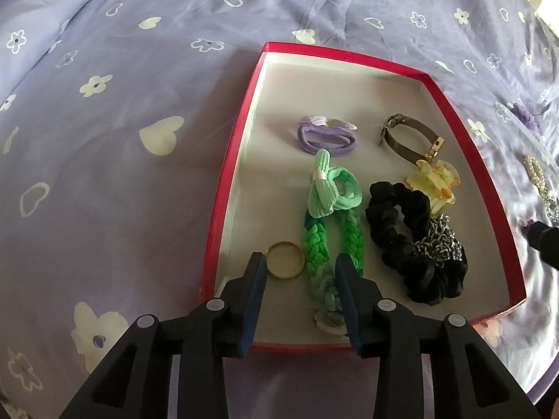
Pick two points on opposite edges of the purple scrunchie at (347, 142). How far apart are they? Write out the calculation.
Real span: about 4.6 cm
Opposite edges: (297, 136), (356, 145)
Apparent span = sqrt((356 - 297)^2 + (145 - 136)^2) = 60 px
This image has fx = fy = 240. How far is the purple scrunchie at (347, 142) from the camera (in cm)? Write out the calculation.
Depth = focal length * real span / apparent span = 240 * 4.6 / 60 = 18.4 cm
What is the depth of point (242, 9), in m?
0.283
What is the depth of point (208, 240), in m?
0.108
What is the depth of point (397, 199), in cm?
14.7
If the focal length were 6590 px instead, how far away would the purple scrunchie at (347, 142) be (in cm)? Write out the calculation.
Depth = focal length * real span / apparent span = 6590 * 4.6 / 60 = 505.2 cm
